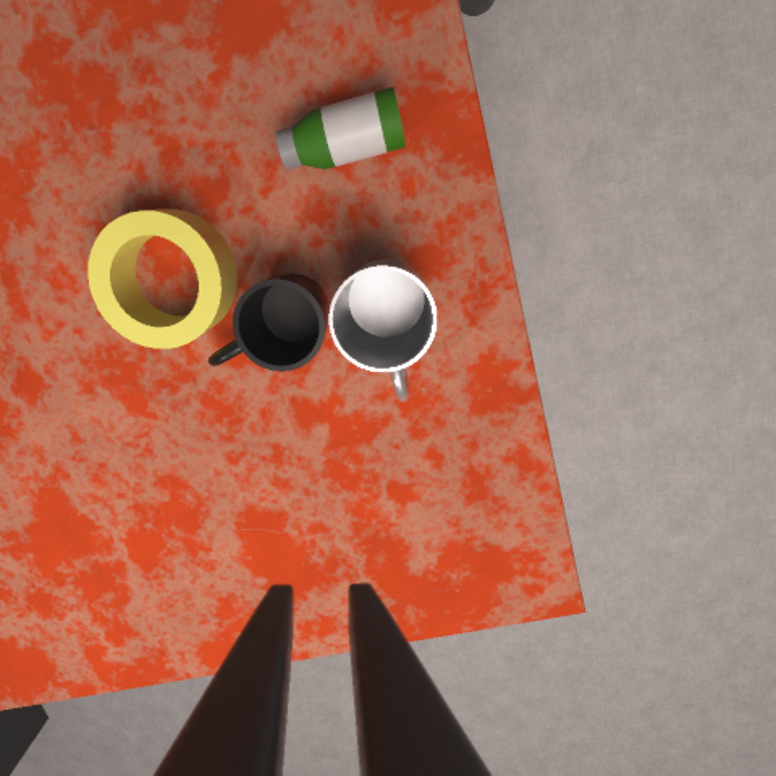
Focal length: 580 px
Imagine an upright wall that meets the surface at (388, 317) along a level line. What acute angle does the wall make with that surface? ~90°.
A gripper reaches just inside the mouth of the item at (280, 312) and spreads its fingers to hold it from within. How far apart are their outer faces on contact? ~6.6 cm.
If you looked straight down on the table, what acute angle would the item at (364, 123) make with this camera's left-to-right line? ~13°.
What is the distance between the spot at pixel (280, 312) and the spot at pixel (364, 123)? ~17.5 cm.
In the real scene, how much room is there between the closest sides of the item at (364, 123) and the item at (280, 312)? ~8.3 cm.
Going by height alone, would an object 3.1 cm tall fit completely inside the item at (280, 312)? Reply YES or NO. YES.
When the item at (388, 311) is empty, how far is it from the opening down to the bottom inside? ~8.6 cm.
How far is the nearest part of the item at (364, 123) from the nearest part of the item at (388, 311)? ~7.9 cm.
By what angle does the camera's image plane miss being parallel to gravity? ~71°.
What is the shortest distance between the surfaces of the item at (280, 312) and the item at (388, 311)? ~0.7 cm.
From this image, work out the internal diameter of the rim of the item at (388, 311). ~7.5 cm.
